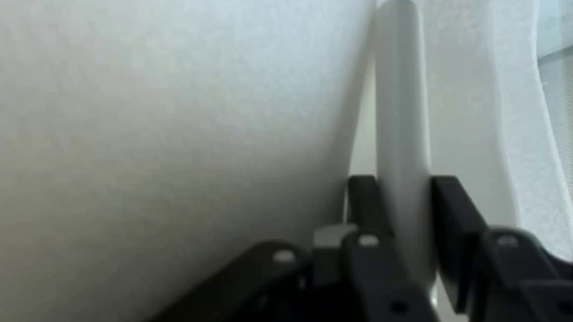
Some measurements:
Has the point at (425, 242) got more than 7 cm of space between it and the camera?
Yep.
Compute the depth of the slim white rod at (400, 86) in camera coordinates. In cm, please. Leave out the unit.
16.9
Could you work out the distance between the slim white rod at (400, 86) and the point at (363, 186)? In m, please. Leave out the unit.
0.033
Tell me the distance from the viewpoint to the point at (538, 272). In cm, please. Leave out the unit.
11.6
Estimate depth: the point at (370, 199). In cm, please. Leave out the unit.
15.0
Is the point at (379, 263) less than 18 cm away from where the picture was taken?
Yep.
